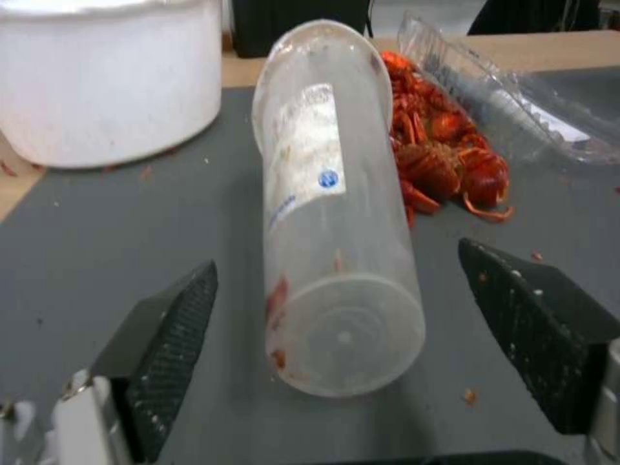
Depth reading at the shaker cup at pixel [336, 219]?
0.107 m
What is the depth value of the crayfish shells at pixel [446, 161]?
0.214 m
Which is the more faraway one, the spot at [208, 236] or the spot at [259, 378]?
The spot at [208, 236]
The spot at [232, 247] farther than the spot at [497, 289] by?
0.098 m
